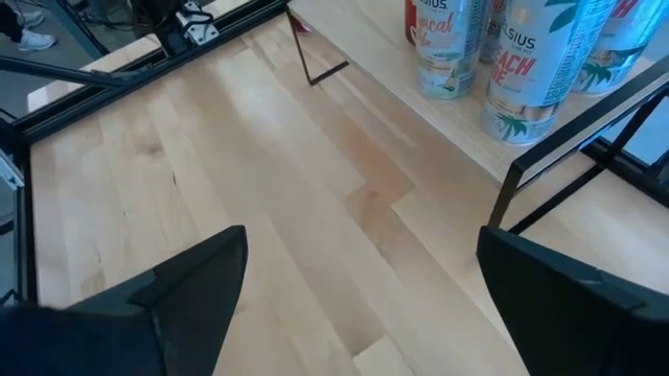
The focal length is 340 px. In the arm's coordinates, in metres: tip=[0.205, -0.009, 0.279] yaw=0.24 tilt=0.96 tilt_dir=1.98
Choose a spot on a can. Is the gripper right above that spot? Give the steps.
Can: at (551, 27)
Spot straight below the gripper: (411, 359)
Error right in the image ≈ 0.109 m
Error up in the image ≈ 0.143 m
Image right, in the arm's axes = (cos(yaw), sin(yaw)) = (cos(0.24), sin(0.24)) = (0.971, 0.238)
Image up, in the arm's axes = (-sin(yaw), cos(yaw)) = (-0.238, 0.971)
Move = error right × image right + error up × image up = 0.109 × (0.971, 0.238) + 0.143 × (-0.238, 0.971) = (0.072, 0.165) m
Target = tip + move = (0.205, -0.009) + (0.072, 0.165) = (0.277, 0.156) m
Length of the move = √(0.072² + 0.165²) = 0.180 m
Lined up (within 0.02 m)? 0.180 ≥ 0.02, so no
